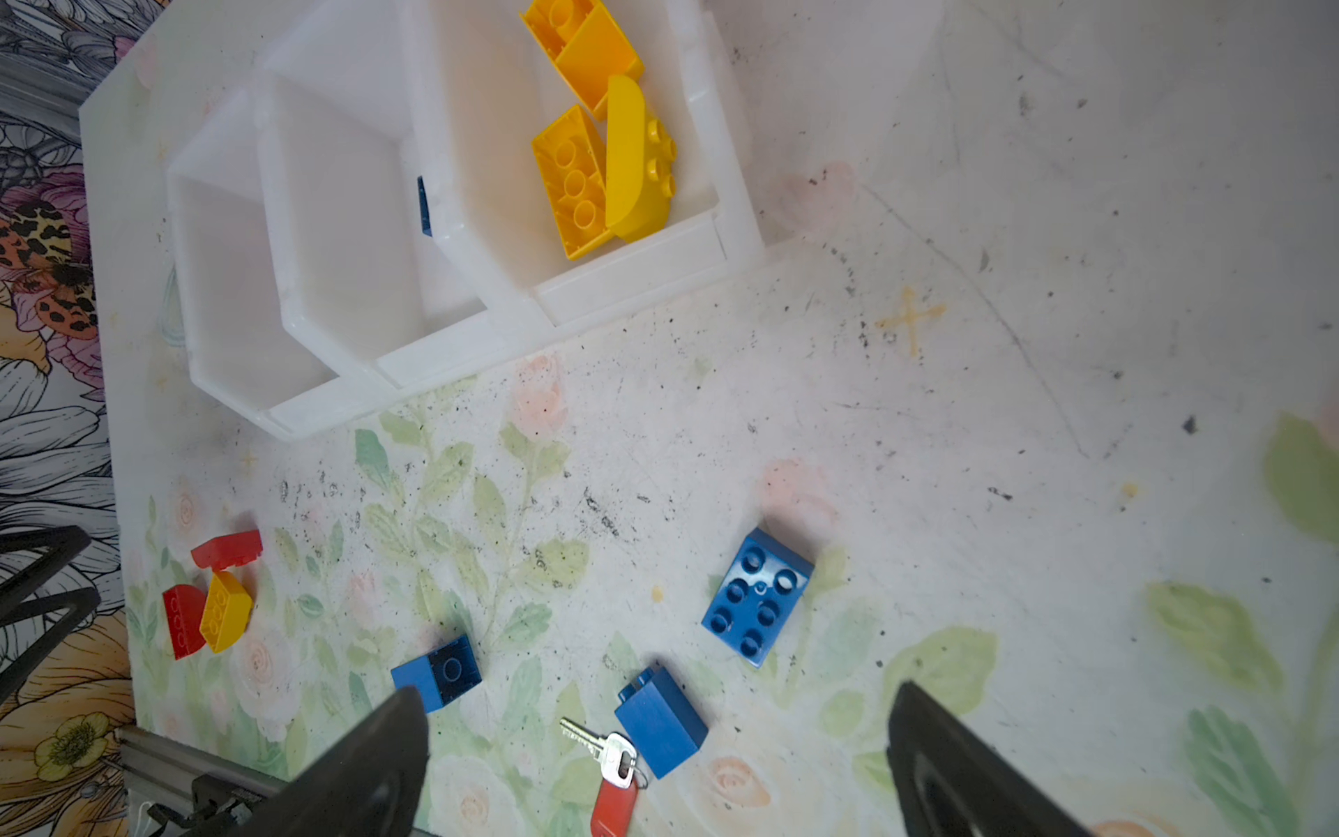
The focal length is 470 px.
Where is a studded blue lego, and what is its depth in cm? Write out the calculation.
Location: (764, 582)
Edges: (728, 644), (784, 547)
Span in the image = sqrt((784 - 728)^2 + (644 - 547)^2) = 112 px
Physical span: about 5.0 cm
Distance = focal length * physical span / span in the image = 470 * 5.0 / 112 = 21.0 cm
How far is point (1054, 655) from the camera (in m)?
0.180
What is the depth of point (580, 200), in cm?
23.6
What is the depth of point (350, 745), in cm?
7.6
